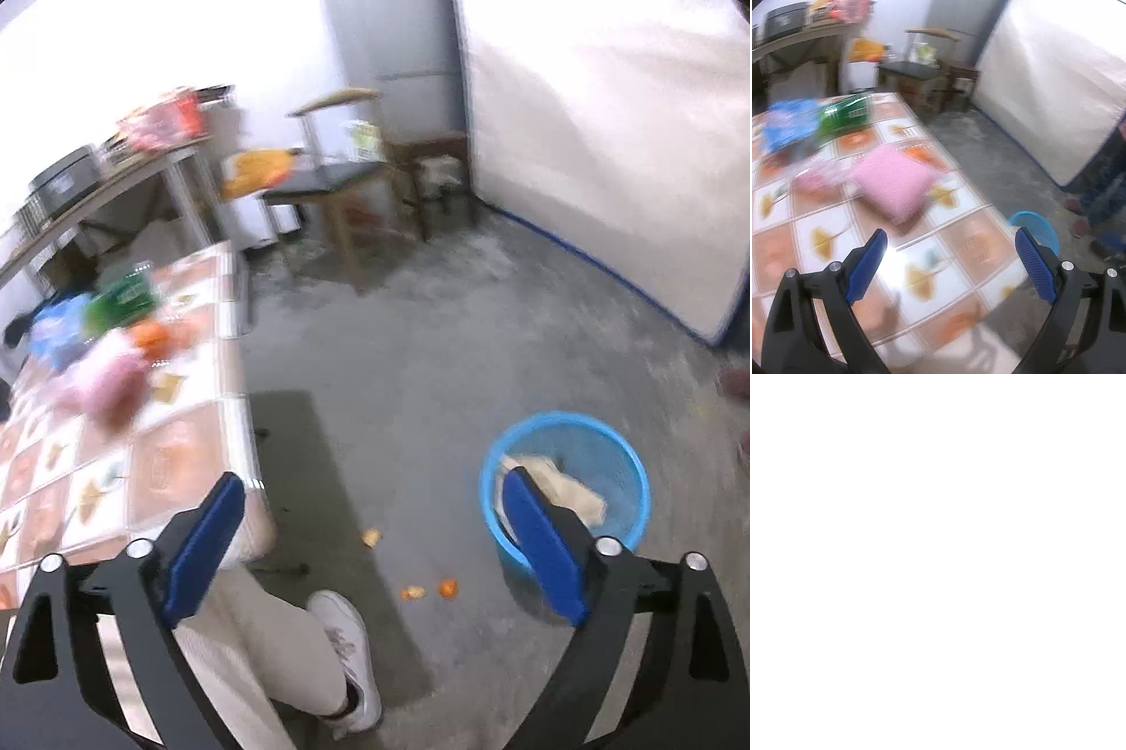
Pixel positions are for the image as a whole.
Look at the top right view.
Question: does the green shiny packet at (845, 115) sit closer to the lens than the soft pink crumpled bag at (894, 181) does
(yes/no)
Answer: no

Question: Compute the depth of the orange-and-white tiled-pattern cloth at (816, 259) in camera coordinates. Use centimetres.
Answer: 17 centimetres

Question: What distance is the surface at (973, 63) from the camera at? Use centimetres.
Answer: 155 centimetres

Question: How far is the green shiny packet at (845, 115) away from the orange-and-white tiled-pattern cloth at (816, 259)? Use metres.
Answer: 0.27 metres

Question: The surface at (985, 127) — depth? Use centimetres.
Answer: 147 centimetres

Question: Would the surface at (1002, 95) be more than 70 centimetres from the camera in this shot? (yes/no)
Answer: yes

